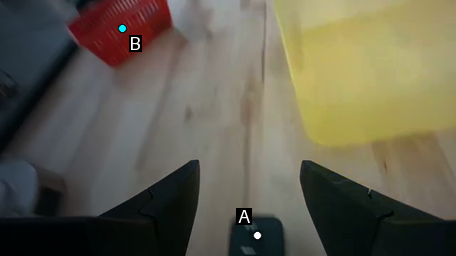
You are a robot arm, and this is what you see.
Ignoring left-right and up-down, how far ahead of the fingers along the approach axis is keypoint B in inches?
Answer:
10.5
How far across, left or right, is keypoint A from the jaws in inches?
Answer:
0.2 to the right
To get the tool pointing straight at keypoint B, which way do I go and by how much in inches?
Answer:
6.6 to the left, 3.2 up
